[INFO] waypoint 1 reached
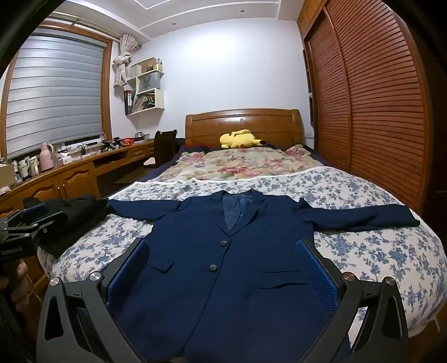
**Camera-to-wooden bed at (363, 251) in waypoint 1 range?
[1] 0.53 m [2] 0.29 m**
2

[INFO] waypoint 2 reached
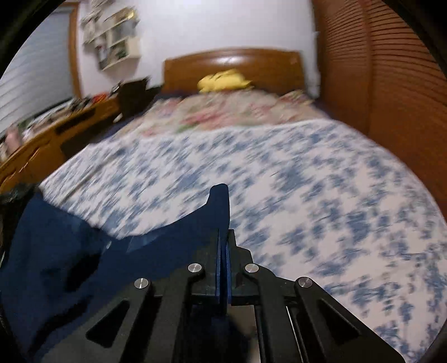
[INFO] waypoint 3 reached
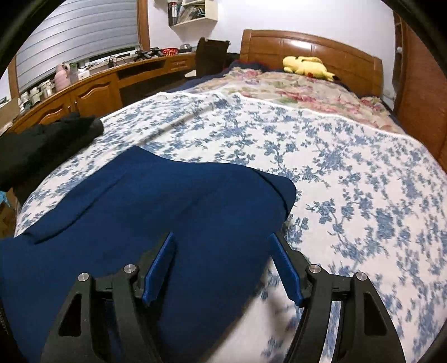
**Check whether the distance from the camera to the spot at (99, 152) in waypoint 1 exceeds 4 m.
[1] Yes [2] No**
2

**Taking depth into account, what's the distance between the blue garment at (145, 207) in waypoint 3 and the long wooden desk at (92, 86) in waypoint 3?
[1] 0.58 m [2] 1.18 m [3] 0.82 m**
2

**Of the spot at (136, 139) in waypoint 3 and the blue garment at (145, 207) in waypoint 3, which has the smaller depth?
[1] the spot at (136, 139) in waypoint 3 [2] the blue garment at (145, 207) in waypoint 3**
2

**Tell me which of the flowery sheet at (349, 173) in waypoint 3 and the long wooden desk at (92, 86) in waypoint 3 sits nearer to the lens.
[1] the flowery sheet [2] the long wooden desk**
1

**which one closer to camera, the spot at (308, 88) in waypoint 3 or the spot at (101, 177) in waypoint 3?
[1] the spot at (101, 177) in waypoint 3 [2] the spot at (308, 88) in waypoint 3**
1

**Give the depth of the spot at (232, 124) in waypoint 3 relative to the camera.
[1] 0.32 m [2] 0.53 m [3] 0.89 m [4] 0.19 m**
1

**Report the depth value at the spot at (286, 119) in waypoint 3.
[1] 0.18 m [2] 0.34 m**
2

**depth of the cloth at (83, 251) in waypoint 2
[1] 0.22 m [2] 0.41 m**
1

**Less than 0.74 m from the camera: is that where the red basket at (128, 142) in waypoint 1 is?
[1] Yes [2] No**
2

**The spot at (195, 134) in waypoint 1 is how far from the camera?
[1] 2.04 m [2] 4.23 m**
1

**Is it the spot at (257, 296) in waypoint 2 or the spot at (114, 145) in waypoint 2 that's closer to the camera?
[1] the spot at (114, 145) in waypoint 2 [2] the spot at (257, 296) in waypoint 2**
2

